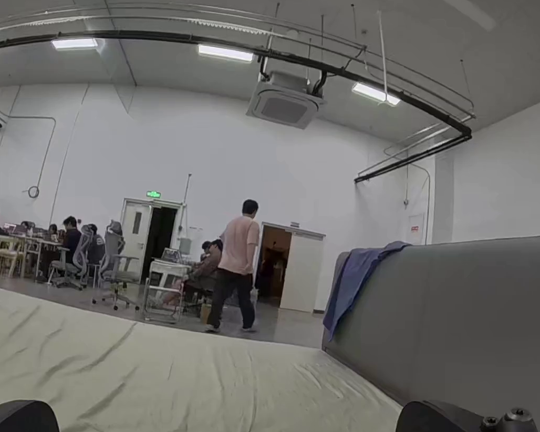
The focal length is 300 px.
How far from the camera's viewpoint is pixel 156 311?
12.911ft

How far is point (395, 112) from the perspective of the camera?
7.040 metres

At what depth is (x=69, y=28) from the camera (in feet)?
14.534

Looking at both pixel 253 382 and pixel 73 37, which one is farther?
pixel 73 37

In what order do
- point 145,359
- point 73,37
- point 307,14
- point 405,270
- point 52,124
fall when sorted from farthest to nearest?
point 52,124
point 307,14
point 73,37
point 405,270
point 145,359

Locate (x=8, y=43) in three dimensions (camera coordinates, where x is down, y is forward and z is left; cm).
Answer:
(-294.5, 291.3, 379.2)

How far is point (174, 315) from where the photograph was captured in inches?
153.52

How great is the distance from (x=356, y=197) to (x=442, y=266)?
7.649 meters

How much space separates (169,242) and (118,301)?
122.73 inches

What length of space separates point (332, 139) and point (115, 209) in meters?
6.070

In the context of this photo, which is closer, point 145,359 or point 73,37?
point 145,359

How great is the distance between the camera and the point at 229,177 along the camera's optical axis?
24.504 ft

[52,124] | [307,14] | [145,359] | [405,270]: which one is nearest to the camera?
[145,359]

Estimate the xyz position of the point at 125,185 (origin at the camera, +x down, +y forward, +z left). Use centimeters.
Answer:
(-86.3, 686.8, 356.4)

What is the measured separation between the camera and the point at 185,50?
5945mm

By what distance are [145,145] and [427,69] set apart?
6715 mm

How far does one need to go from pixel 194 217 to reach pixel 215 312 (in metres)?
3.730

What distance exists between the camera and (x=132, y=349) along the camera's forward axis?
847 mm

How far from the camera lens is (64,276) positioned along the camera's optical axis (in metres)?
4.097

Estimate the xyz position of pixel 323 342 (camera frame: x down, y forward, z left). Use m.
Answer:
(0.616, 1.385, -0.283)

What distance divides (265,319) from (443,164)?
20.741 ft

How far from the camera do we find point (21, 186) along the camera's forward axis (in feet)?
20.193

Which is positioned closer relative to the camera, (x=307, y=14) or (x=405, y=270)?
(x=405, y=270)
